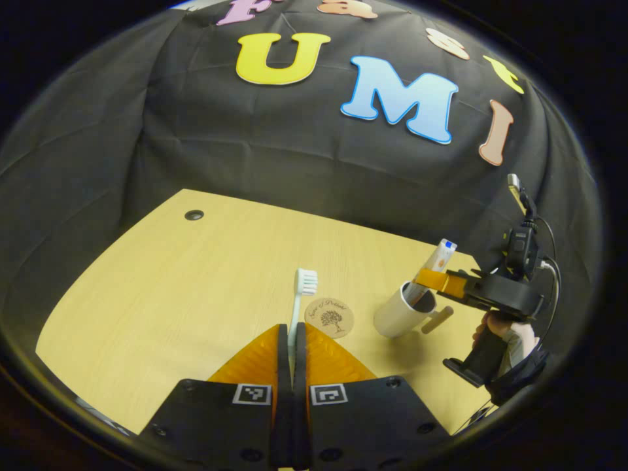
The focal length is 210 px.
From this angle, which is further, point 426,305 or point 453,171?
point 453,171

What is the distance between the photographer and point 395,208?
75.8 centimetres

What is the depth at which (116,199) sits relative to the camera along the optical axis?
0.640m

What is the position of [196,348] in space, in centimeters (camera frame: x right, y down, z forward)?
(-18.5, 21.1, 25.3)

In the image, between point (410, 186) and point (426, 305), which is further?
point (410, 186)

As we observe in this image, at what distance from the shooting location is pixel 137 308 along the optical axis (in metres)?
0.267

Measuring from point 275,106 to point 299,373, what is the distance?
811 millimetres

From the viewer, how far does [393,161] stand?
0.671 m

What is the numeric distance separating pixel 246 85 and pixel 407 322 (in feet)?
3.081

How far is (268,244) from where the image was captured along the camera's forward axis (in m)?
0.529

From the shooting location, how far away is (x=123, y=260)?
34.3cm

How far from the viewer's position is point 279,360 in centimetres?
9.0

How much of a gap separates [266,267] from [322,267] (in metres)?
0.133

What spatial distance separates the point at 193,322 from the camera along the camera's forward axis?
29.4cm

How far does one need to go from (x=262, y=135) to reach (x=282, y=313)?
26.17 inches

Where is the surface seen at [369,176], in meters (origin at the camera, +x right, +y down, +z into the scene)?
(0.204, -0.243, 0.716)

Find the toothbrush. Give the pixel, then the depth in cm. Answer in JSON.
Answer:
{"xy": [301, 288], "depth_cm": 16.2}

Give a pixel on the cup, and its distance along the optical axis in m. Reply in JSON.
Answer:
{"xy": [399, 313], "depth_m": 0.317}

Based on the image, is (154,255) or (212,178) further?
(212,178)
